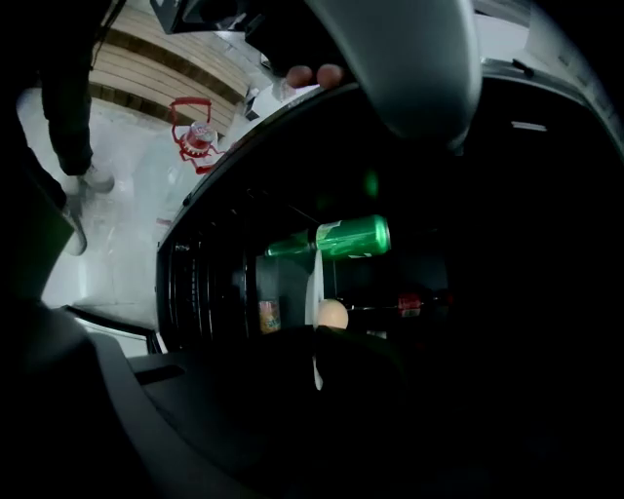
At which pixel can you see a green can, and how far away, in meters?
[353, 238], 0.219 meters

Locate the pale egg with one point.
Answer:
(332, 314)

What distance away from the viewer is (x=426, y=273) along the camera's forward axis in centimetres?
29.0

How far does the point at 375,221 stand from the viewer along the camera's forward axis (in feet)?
0.671

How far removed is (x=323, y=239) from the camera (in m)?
0.245

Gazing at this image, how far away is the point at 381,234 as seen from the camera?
19.9 cm

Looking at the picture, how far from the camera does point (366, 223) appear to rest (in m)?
0.212

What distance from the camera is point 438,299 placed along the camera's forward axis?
262mm

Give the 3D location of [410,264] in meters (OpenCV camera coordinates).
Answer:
(0.227, 0.033, 0.310)

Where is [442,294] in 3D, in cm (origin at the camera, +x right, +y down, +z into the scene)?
(28.5, 9.9, 26.1)

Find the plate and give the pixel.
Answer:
(314, 279)

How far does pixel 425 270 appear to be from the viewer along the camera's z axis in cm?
29.2

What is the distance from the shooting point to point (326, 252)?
0.243 metres
